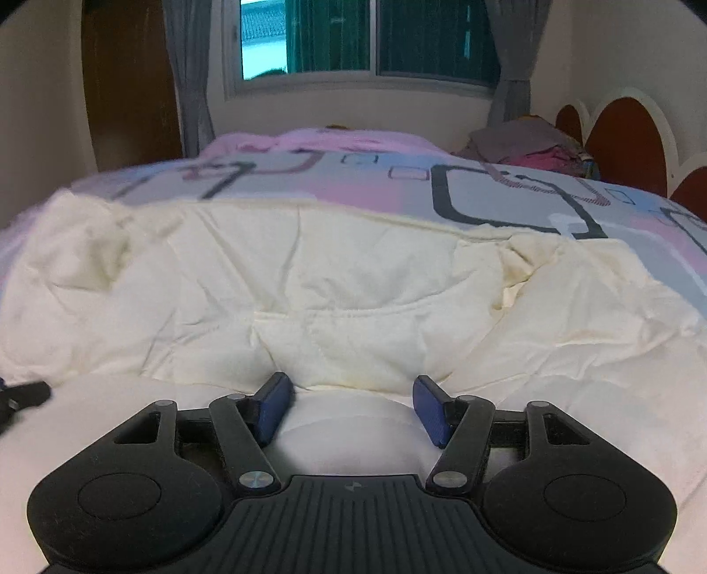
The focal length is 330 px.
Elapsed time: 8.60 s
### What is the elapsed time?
The elapsed time is 8.60 s.

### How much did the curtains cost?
Can't tell from the photo

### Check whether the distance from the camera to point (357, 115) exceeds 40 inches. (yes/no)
Yes.

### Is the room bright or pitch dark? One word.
Bright

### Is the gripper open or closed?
It's open

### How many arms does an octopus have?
Eight arms

